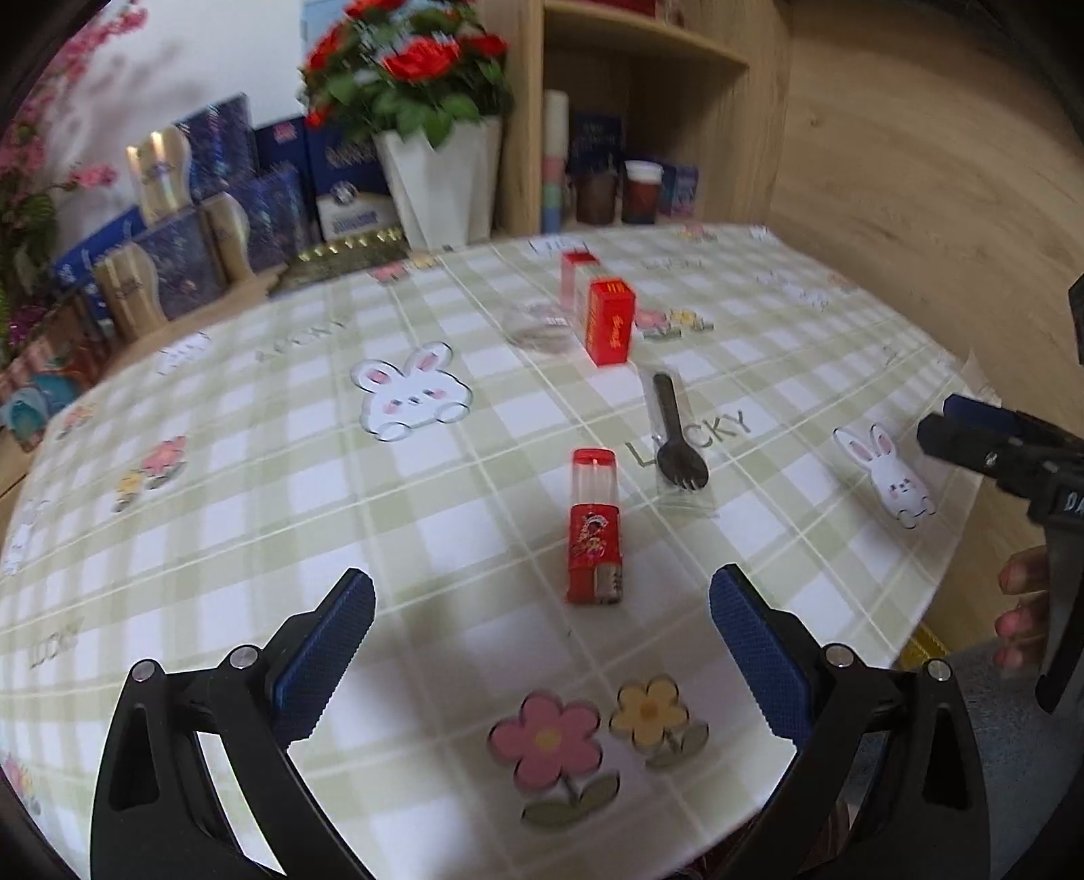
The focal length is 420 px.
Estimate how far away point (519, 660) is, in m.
0.150
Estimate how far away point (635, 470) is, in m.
0.221
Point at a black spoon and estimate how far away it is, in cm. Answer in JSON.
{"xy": [683, 466], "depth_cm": 22.0}
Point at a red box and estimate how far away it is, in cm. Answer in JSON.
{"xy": [611, 300], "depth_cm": 25.1}
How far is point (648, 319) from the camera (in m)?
0.339
